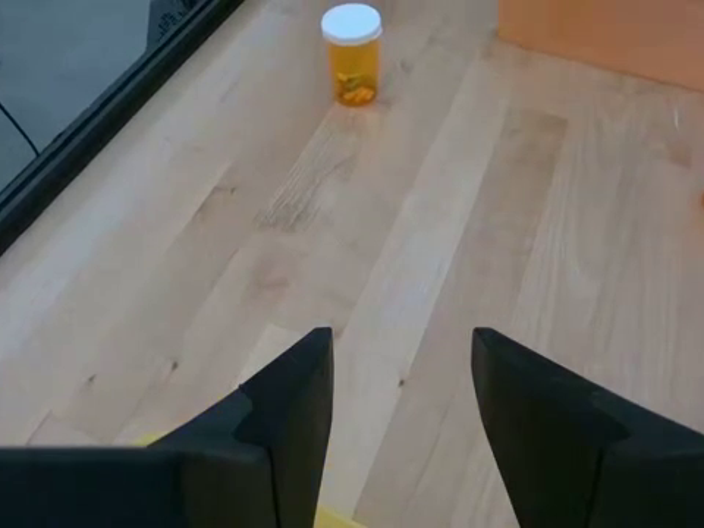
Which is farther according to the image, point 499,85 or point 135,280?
point 499,85

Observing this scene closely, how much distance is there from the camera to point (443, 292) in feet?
0.997

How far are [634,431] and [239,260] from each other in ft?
0.958

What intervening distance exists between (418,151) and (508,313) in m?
0.148

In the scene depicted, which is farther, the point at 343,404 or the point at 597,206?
the point at 597,206

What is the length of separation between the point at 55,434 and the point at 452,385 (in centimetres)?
23.0

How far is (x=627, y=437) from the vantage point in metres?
0.058

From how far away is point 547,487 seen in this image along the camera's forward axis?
0.071m

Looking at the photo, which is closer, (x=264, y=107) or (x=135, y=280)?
(x=135, y=280)

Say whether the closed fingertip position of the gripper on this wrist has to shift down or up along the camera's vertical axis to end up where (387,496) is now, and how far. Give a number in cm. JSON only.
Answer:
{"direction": "down", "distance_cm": 10.0}

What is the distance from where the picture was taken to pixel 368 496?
0.244 meters

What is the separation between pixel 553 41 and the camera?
16.03 inches

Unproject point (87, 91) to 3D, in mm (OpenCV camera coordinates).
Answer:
(-975, -634, 1760)

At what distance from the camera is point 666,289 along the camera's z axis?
0.294 metres

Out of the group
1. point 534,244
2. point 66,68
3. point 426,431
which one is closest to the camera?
point 426,431

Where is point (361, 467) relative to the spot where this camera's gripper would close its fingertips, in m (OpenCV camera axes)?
(-0.007, 0.088, 0.143)

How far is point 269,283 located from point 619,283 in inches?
8.92

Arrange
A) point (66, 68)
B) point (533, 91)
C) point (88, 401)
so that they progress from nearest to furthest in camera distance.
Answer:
1. point (88, 401)
2. point (533, 91)
3. point (66, 68)

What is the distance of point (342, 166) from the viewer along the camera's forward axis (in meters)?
0.367

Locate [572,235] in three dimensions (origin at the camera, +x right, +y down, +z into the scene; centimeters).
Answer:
(15.1, -1.9, 32.0)

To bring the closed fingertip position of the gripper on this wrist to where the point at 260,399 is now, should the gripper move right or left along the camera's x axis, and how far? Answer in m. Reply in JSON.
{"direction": "left", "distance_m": 0.026}

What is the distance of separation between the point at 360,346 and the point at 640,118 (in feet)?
0.964

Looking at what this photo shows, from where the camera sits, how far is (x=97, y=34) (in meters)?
1.951

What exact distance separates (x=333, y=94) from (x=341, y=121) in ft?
0.099

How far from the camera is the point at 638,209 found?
1.075 feet

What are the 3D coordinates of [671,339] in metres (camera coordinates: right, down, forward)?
(0.190, 0.045, 0.277)

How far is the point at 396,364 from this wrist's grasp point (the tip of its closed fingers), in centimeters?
17.7
